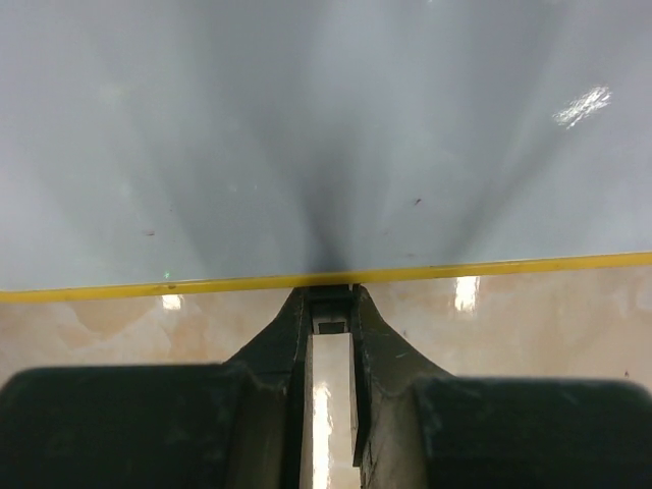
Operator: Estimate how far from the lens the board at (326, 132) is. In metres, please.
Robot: 0.132 m
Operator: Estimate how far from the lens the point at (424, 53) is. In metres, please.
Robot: 0.123 m
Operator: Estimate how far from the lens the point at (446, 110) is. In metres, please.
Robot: 0.129 m
